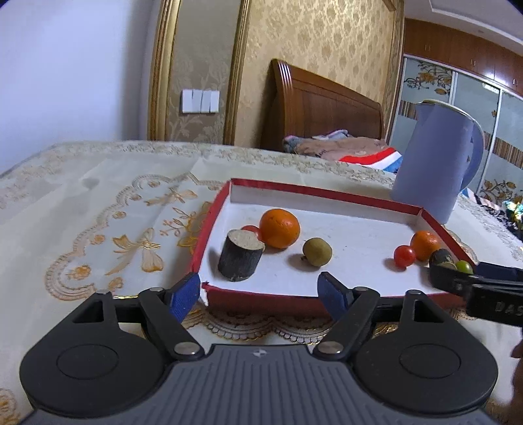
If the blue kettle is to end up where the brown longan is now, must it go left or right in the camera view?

left

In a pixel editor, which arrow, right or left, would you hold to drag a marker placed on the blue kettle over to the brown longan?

left

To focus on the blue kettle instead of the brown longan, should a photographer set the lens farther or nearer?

farther

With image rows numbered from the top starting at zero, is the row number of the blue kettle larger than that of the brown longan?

no

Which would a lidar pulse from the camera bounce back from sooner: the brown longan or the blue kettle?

the brown longan

